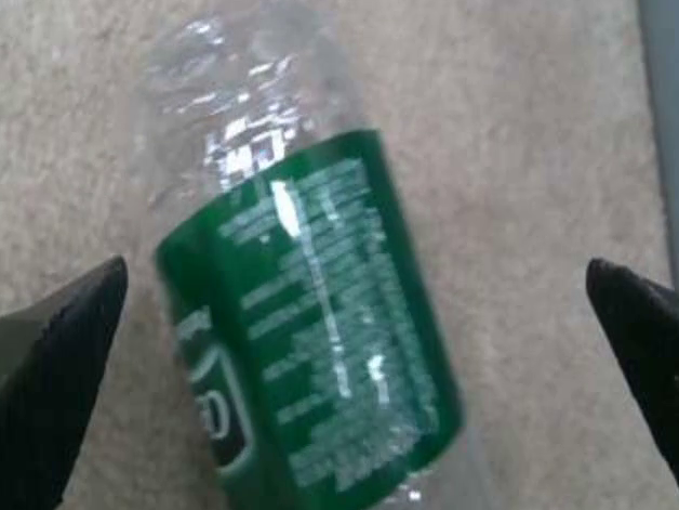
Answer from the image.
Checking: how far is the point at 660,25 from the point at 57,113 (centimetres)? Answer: approximately 32.0 centimetres
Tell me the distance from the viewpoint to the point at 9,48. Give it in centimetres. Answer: approximately 13.7 centimetres
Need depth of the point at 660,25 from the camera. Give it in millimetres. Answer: approximately 312 millimetres
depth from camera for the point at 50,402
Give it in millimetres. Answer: approximately 85 millimetres
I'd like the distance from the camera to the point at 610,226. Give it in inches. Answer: approximately 10.8 inches
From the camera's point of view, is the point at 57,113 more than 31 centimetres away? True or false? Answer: false
